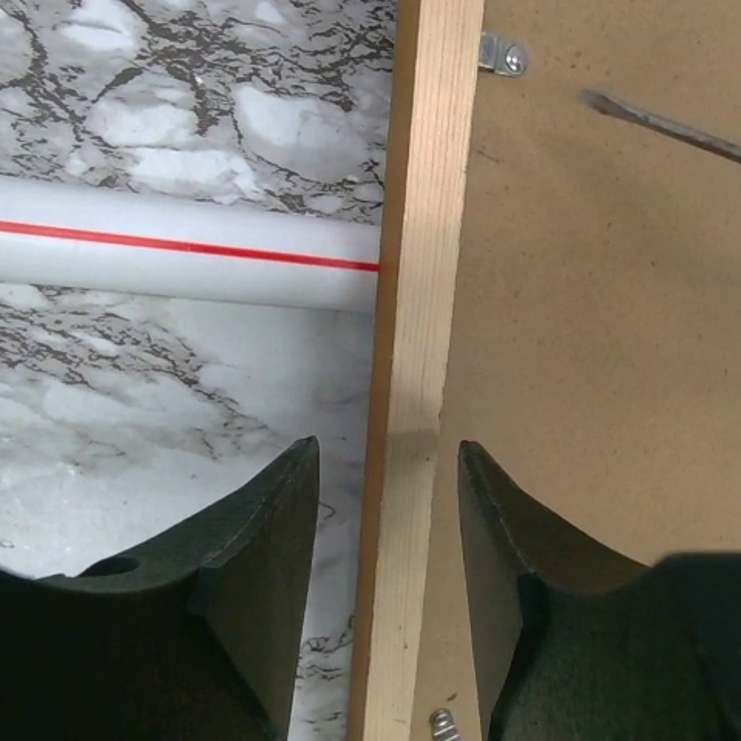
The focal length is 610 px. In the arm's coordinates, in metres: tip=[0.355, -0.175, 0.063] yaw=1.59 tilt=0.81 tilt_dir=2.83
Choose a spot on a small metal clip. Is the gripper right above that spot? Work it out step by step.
Small metal clip: pixel (500, 57)
Spot straight below the gripper: (381, 448)
Offset right in the picture ≈ 0.030 m
Offset up in the picture ≈ 0.097 m
Picture right, in the arm's axes = (cos(yaw), sin(yaw)) = (cos(1.59), sin(1.59)) = (-0.019, 1.000)
Picture up, in the arm's axes = (-sin(yaw), cos(yaw)) = (-1.000, -0.019)
Move = offset right × picture right + offset up × picture up = 0.030 × (-0.019, 1.000) + 0.097 × (-1.000, -0.019) = (-0.098, 0.028) m
Goal = tip + move = (0.355, -0.175) + (-0.098, 0.028) = (0.257, -0.147) m
Length of the move = √((-0.098)² + 0.028²) = 0.102 m
Lined up (within 0.02 m)? 0.102 ≥ 0.02, so no
